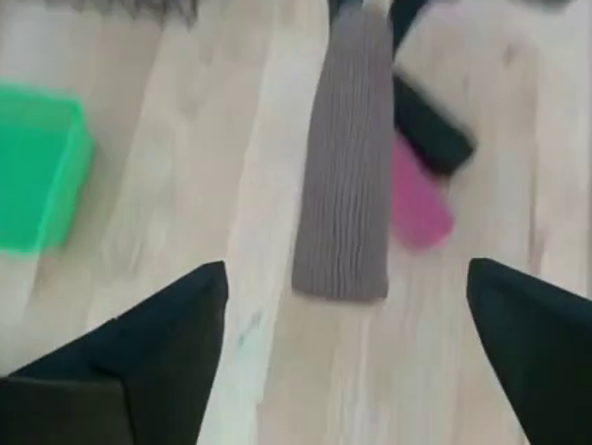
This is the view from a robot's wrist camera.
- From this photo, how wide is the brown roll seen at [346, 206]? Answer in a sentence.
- The estimated width of the brown roll seen at [346, 206] is 2.8 cm.
